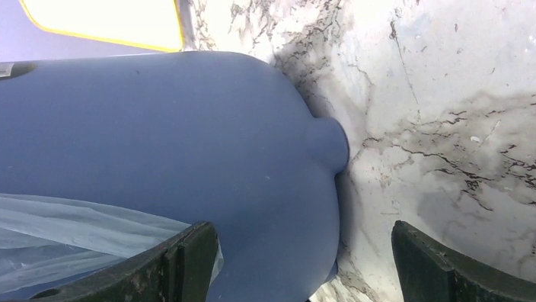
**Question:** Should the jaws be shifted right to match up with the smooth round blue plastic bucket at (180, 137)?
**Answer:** No

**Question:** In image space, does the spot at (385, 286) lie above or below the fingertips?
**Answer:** Below

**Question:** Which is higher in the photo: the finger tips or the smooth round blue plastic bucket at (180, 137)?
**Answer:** The smooth round blue plastic bucket at (180, 137)

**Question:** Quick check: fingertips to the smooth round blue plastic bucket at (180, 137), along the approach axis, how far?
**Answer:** 3.7 cm

